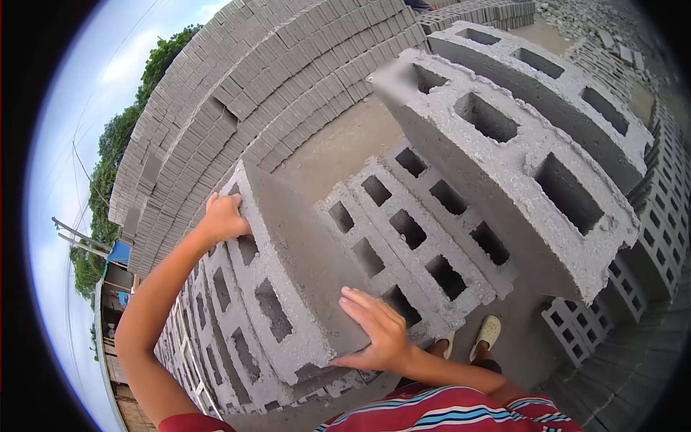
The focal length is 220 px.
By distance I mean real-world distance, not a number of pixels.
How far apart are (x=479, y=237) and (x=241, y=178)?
0.433 meters

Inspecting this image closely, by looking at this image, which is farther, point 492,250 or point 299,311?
point 492,250

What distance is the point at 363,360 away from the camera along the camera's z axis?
0.754 ft

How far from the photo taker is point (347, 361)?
222 mm

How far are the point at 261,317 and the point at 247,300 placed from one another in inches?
1.57

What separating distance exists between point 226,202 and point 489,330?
1.233m

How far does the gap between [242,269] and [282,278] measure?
0.306 ft

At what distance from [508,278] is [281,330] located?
0.346 meters

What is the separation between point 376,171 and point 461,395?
444 millimetres

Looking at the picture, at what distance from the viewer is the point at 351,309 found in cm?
24.3

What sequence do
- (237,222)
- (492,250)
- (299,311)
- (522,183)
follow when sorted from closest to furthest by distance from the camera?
(522,183) → (299,311) → (237,222) → (492,250)

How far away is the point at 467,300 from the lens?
320 mm

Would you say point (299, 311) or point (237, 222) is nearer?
point (299, 311)

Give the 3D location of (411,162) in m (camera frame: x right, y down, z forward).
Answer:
(0.090, -0.126, 0.463)

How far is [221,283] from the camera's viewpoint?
0.311 meters

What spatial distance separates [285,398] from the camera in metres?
0.181

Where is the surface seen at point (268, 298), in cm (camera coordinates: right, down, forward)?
(-13.5, 10.4, 25.9)

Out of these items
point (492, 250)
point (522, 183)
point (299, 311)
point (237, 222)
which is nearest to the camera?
point (522, 183)

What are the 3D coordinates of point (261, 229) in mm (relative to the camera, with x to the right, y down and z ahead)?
(-143, 12, 268)

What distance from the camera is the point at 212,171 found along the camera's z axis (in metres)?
1.893

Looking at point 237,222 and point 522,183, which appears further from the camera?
point 237,222

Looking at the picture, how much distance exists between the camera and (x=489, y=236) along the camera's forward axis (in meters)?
0.339

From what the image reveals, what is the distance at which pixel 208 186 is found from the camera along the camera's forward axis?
2.057 meters
